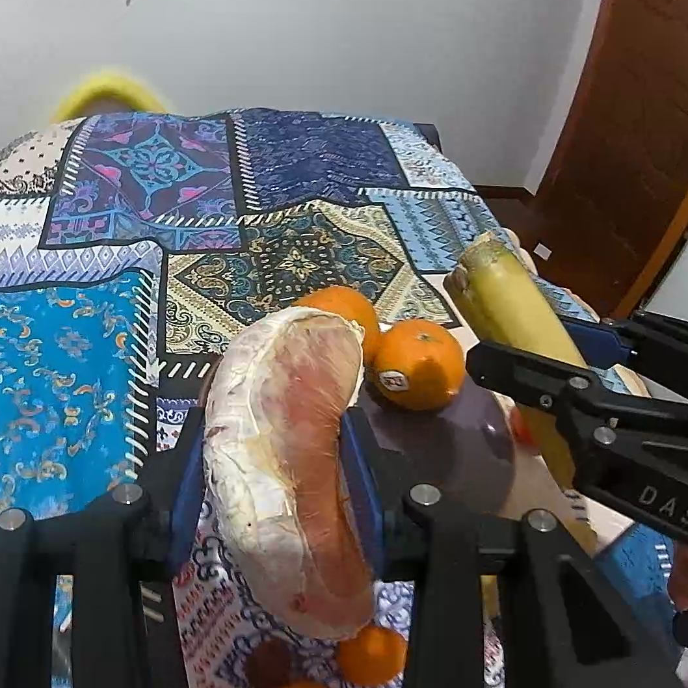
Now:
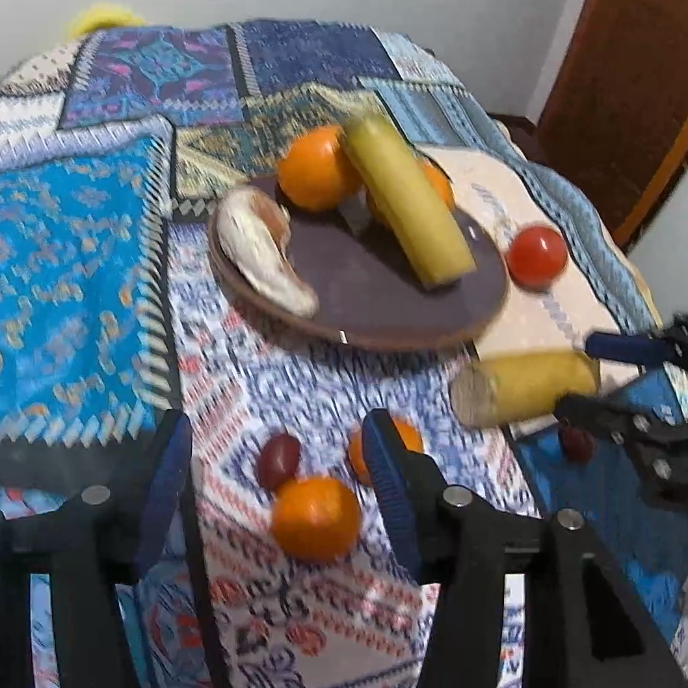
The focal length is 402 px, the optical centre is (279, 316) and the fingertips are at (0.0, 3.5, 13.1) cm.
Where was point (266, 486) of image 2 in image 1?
[257, 682]
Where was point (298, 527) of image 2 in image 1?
out of view
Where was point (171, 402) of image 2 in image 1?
[162, 613]
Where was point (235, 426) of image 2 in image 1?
[227, 630]
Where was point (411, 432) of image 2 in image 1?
[398, 636]
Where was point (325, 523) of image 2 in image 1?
out of view
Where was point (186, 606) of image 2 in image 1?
out of view
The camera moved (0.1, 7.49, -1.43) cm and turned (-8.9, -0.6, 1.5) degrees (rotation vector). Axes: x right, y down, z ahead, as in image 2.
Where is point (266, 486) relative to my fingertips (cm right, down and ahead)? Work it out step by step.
Match in image 1: (257, 682)
Lens distortion: too large to triangulate
Estimated depth ~ 16.2 cm
Right of the camera ~ -0.5 cm
Down from the camera ~ 7.3 cm
Offset = (right, down, depth) - fingertips = (-0.5, 7.3, 16.2) - (0.0, 3.5, 13.1) = (-0.5, 3.8, 3.1) cm
Would the fingertips close on that exact spot? no
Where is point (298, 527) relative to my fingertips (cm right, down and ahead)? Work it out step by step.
Match in image 1: out of view, so can't triangulate
Estimated depth ~ 13.9 cm
Right of the camera ~ 0.7 cm
Down from the camera ~ 8.1 cm
Offset = (right, down, depth) - fingertips = (0.7, 8.1, 13.9) - (0.0, 3.5, 13.1) = (0.7, 4.6, 0.8) cm
Would the fingertips close on that exact spot? no
